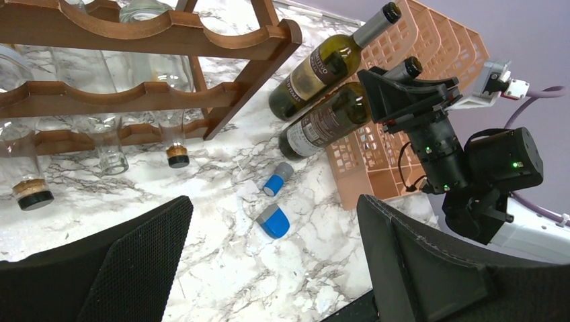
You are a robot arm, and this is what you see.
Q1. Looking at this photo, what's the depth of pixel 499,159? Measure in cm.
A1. around 35.2 centimeters

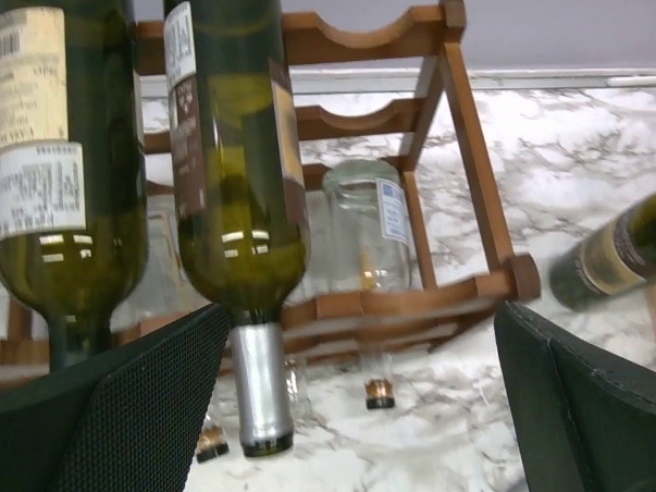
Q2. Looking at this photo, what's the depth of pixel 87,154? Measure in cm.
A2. around 26.4 centimeters

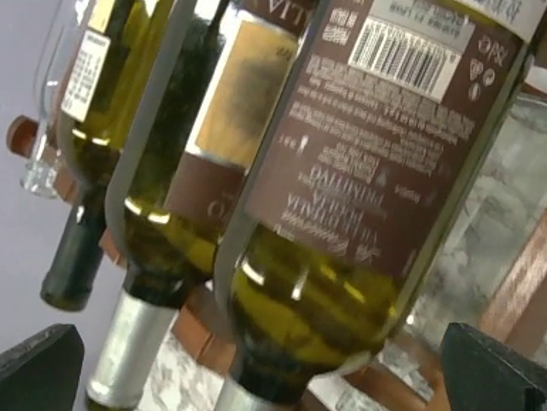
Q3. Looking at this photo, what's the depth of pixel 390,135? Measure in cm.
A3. around 17.7 centimeters

